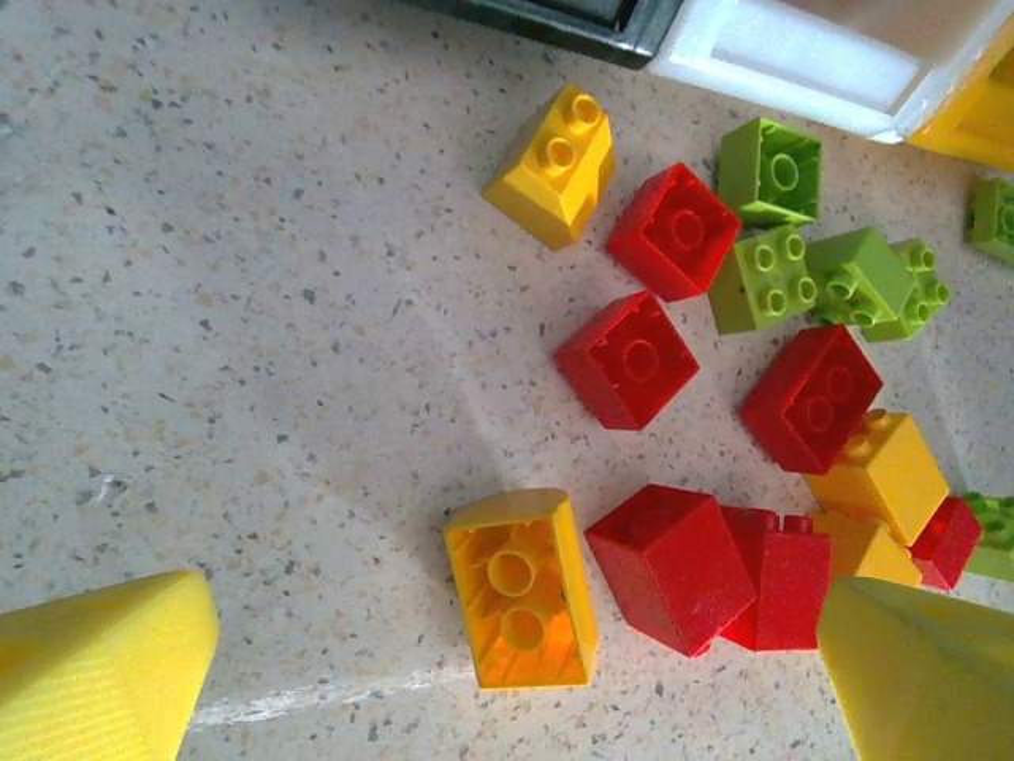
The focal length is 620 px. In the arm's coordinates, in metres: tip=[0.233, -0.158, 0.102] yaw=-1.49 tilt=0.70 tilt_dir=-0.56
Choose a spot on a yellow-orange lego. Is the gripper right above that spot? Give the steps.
Yellow-orange lego: at (512, 543)
Going straight down, the gripper lands at: (373, 518)
Gap right in the picture: about 0.032 m
Gap up in the picture: about -0.005 m
Picture right, in the arm's axes = (cos(yaw), sin(yaw)) = (cos(-1.49), sin(-1.49)) = (0.081, -0.997)
Picture up, in the arm's axes = (-sin(yaw), cos(yaw)) = (0.997, 0.081)
Move = gap right * picture right + gap up * picture up = 0.032 * (0.081, -0.997) + (-0.005) * (0.997, 0.081) = (-0.002, -0.032) m
New position = tip + move = (0.233, -0.158) + (-0.002, -0.032) = (0.231, -0.190) m
Length of the move = sqrt((-0.002)^2 + (-0.032)^2) = 0.032 m
Lined up (within 0.02 m)? 0.032 >= 0.02, so no
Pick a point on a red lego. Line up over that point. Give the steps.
Red lego: at (628, 360)
Going straight down, the gripper lands at: (373, 518)
Gap right in the picture: about 0.073 m
Gap up in the picture: about 0.046 m
Picture right, in the arm's axes = (cos(yaw), sin(yaw)) = (cos(-1.49), sin(-1.49)) = (0.081, -0.997)
Picture up, in the arm's axes = (-sin(yaw), cos(yaw)) = (0.997, 0.081)
Move = gap right * picture right + gap up * picture up = 0.073 * (0.081, -0.997) + 0.046 * (0.997, 0.081) = (0.052, -0.069) m
New position = tip + move = (0.233, -0.158) + (0.052, -0.069) = (0.285, -0.227) m
Length of the move = sqrt(0.052^2 + (-0.069)^2) = 0.086 m
Lined up to begin with (within 0.02 m)? 0.086 >= 0.02, so no
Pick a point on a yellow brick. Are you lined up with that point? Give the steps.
Yellow brick: at (884, 476)
Going straight down, the gripper lands at: (373, 518)
Gap right in the picture: about 0.177 m
Gap up in the picture: about 0.008 m
Picture right, in the arm's axes = (cos(yaw), sin(yaw)) = (cos(-1.49), sin(-1.49)) = (0.081, -0.997)
Picture up, in the arm's axes = (-sin(yaw), cos(yaw)) = (0.997, 0.081)
Move = gap right * picture right + gap up * picture up = 0.177 * (0.081, -0.997) + 0.008 * (0.997, 0.081) = (0.022, -0.176) m
New position = tip + move = (0.233, -0.158) + (0.022, -0.176) = (0.255, -0.334) m
Length of the move = sqrt(0.022^2 + (-0.176)^2) = 0.177 m
Lined up (within 0.02 m)? 0.177 >= 0.02, so no
